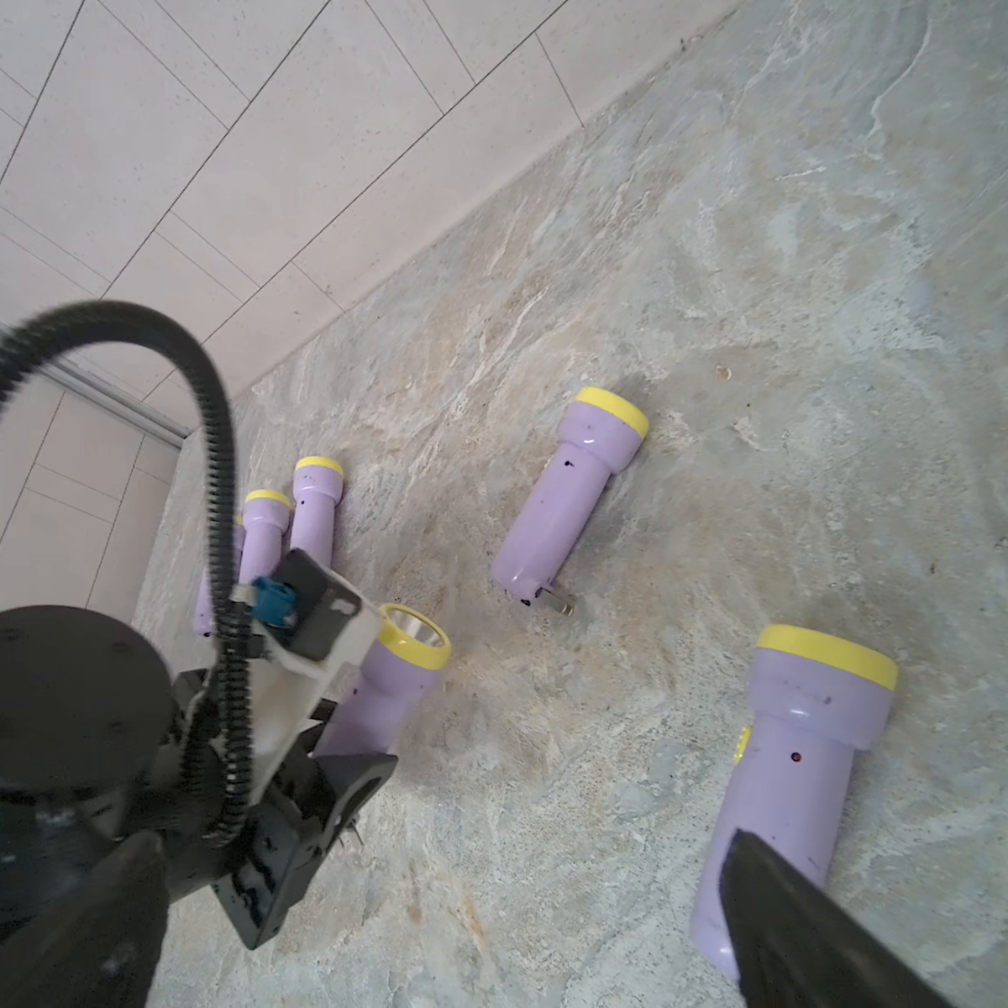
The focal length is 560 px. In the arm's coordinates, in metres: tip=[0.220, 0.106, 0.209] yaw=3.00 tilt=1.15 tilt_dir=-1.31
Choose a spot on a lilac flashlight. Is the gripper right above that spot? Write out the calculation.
Lilac flashlight: pixel (603, 425)
Spot straight below the gripper: (768, 884)
Offset right in the picture ≈ -0.018 m
Offset up in the picture ≈ 0.205 m
Picture right, in the arm's axes = (cos(yaw), sin(yaw)) = (cos(3.00), sin(3.00)) = (-0.990, 0.141)
Picture up, in the arm's axes = (-sin(yaw), cos(yaw)) = (-0.141, -0.990)
Move = offset right * picture right + offset up * picture up = -0.018 * (-0.990, 0.141) + 0.205 * (-0.141, -0.990) = (-0.011, -0.205) m
Target = tip + move = (0.220, 0.106) + (-0.011, -0.205) = (0.209, -0.099) m
Length of the move = sqrt((-0.011)^2 + (-0.205)^2) = 0.205 m
Lined up (within 0.02 m)? 0.205 >= 0.02, so no
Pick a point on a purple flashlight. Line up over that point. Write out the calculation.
Purple flashlight: pixel (317, 477)
Spot straight below the gripper: (768, 884)
Offset right in the picture ≈ -0.288 m
Offset up in the picture ≈ 0.299 m
Picture right, in the arm's axes = (cos(yaw), sin(yaw)) = (cos(3.00), sin(3.00)) = (-0.990, 0.141)
Picture up, in the arm's axes = (-sin(yaw), cos(yaw)) = (-0.141, -0.990)
Move = offset right * picture right + offset up * picture up = -0.288 * (-0.990, 0.141) + 0.299 * (-0.141, -0.990) = (0.243, -0.337) m
Target = tip + move = (0.220, 0.106) + (0.243, -0.337) = (0.463, -0.231) m
Length of the move = sqrt(0.243^2 + (-0.337)^2) = 0.415 m
Lined up before the move (within 0.02 m)? 0.415 >= 0.02, so no
